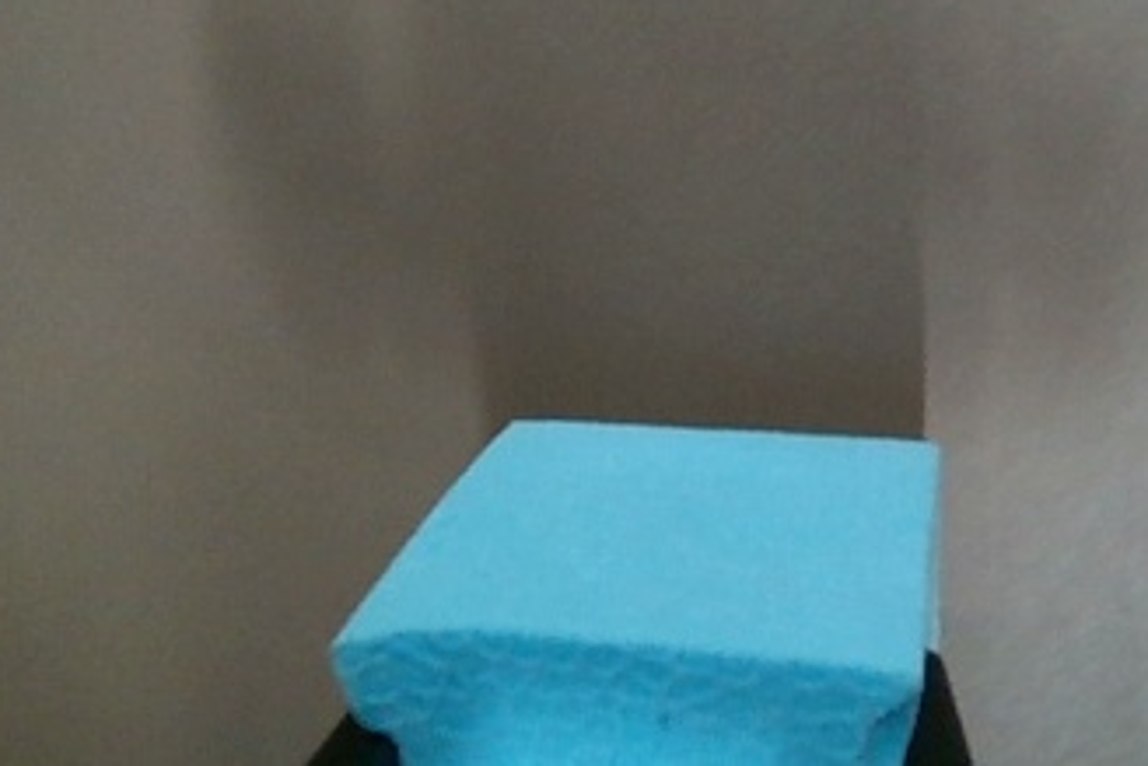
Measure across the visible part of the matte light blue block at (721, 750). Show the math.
Real span: about 4.8 cm
Opposite edges: (400, 750), (904, 750)
Apparent span = 904 - 400 = 504 px
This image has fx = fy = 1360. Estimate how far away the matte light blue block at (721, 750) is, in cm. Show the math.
Depth = focal length * real span / apparent span = 1360 * 4.8 / 504 = 13.0 cm
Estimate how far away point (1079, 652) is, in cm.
20.0
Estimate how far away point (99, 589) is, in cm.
22.9
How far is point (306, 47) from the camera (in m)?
0.205
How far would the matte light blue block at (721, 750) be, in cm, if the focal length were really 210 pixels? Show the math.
Depth = focal length * real span / apparent span = 210 * 4.8 / 504 = 2.0 cm
